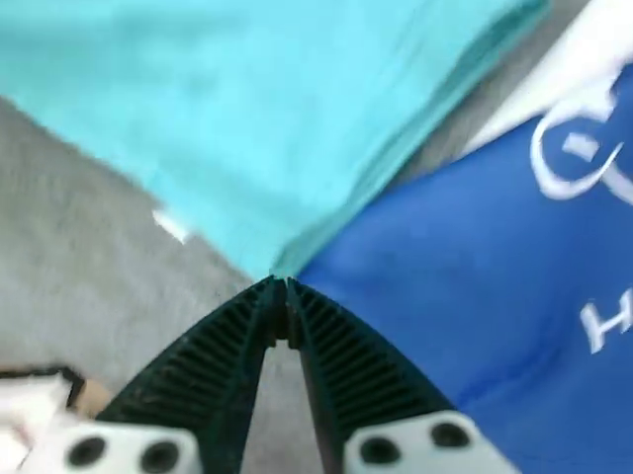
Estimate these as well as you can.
The spot at pixel (285, 186) is farther from the camera than the spot at pixel (453, 169) by 4 cm.
The spot at pixel (507, 104) lies at a distance from the spot at pixel (223, 110) of about 11 cm.
The image puts the spot at pixel (223, 110) at a depth of 18 cm.
Looking at the spot at pixel (215, 367) and the spot at pixel (507, 104), the one further back is the spot at pixel (507, 104).
Along the camera's viewing axis, the spot at pixel (172, 171) is 20 cm out.
From the look of it, the spot at pixel (352, 83) is 18 cm from the camera.
